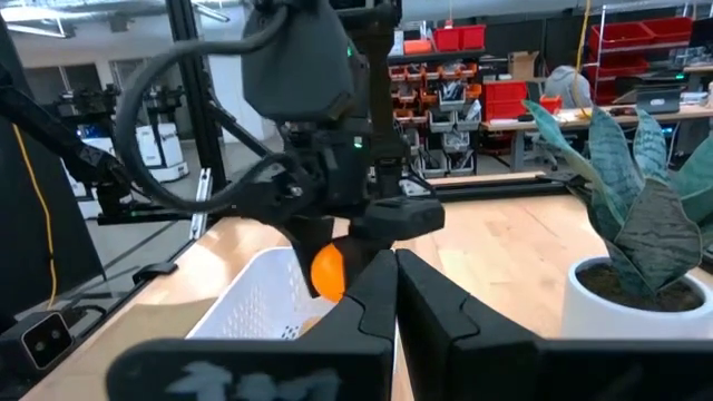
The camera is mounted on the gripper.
> From the camera's view, which side of the potted plant faces away from the orange ball, left or right, so a sideways reach there won't hit the orange ball?
A) right
B) left
A) right
> Numbering them 1 and 2 from the right in this photo, which gets number 1, the potted plant or the orange ball?
A) the orange ball
B) the potted plant
B) the potted plant
